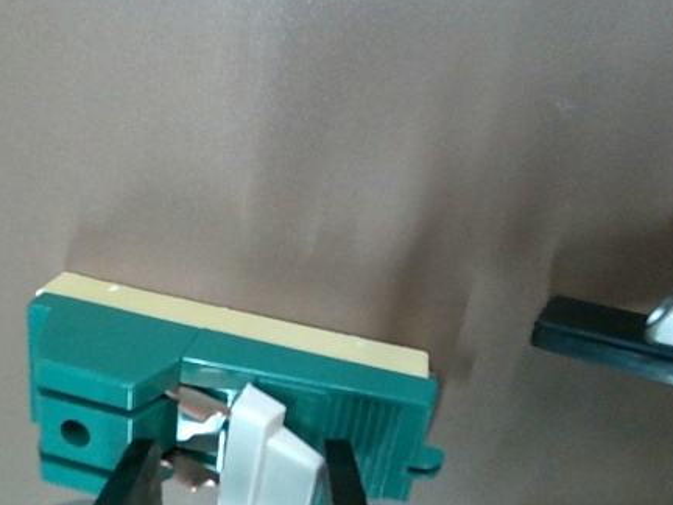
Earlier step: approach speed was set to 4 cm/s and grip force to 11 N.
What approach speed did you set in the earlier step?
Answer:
The approach speed was set to 4 cm/s.
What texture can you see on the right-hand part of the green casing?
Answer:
It has a set of parallel raised ridges.
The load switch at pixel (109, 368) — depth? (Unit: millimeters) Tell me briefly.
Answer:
Roughly 147 mm.
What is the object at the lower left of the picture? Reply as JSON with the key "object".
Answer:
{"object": "green electrical switch with a cream base"}
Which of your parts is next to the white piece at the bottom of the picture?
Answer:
Your dark gripper fingers are next to the white piece, one on either side.
